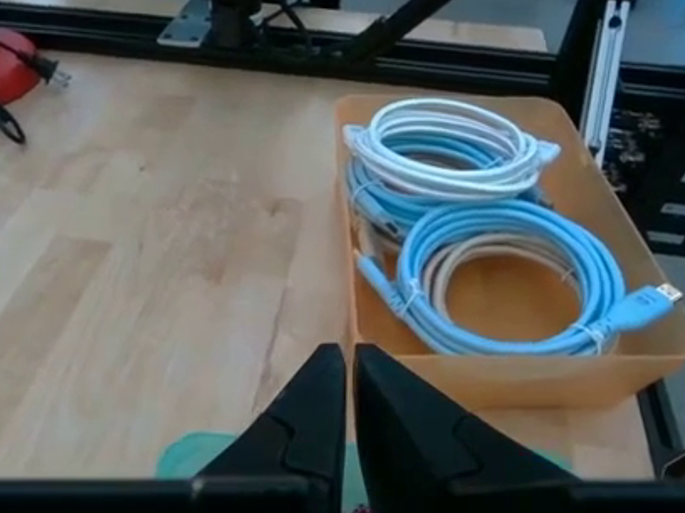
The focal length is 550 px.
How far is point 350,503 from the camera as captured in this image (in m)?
0.285

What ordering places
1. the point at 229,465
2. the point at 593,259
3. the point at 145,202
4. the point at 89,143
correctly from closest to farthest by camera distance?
the point at 229,465
the point at 593,259
the point at 145,202
the point at 89,143

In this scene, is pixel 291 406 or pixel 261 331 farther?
pixel 261 331

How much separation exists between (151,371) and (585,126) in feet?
1.452

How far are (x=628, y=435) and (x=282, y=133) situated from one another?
0.378 meters

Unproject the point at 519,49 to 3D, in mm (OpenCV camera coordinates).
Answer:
(211, -250, 678)

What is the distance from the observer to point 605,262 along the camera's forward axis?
1.162ft

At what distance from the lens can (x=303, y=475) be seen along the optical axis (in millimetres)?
57

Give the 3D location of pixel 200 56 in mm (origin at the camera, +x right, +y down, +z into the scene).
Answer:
(-163, -228, 610)

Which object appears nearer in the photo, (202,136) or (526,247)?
(526,247)

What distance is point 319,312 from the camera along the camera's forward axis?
382mm

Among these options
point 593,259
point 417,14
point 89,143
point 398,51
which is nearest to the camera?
point 593,259

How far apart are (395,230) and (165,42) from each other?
15.80 inches

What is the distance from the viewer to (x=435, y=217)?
0.373m

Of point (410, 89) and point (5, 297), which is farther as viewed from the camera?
point (410, 89)

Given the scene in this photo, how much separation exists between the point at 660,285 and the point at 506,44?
44.8 centimetres

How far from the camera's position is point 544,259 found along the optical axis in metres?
0.390

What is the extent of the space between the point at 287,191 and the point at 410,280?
0.174m

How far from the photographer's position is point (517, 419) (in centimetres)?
33.8

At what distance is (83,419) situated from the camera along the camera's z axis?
1.022 ft

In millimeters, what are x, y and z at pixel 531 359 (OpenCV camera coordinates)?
(97, 54, 291)

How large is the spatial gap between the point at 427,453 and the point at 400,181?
0.323 metres

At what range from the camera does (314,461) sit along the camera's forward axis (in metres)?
0.061
